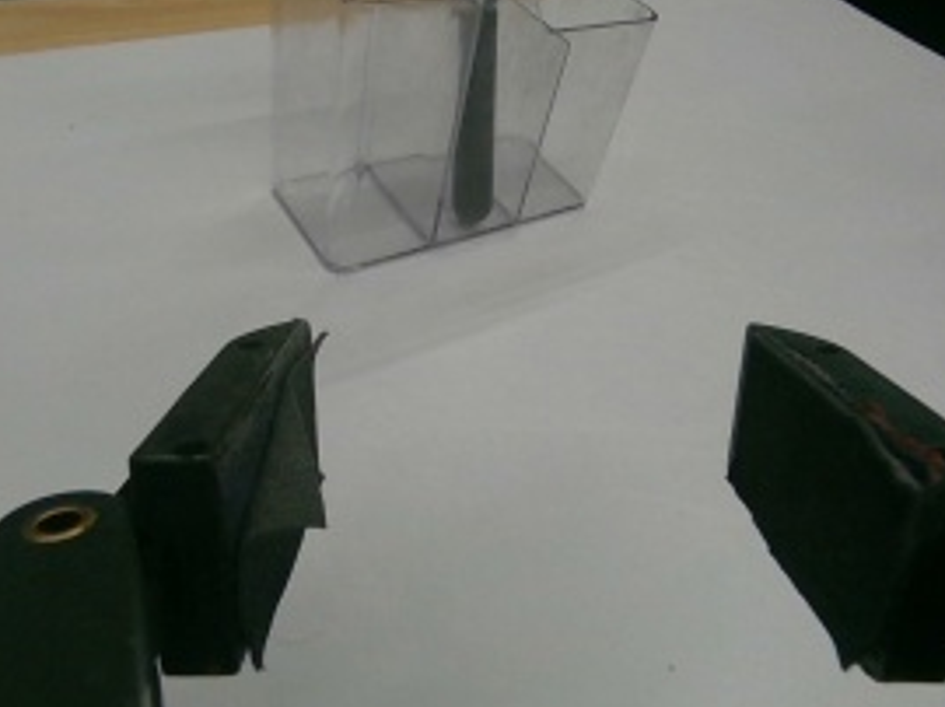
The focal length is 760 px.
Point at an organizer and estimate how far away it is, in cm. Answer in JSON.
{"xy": [449, 85], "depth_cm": 24.1}
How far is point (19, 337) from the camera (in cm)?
23.5
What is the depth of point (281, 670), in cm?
18.3
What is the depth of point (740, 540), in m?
0.233
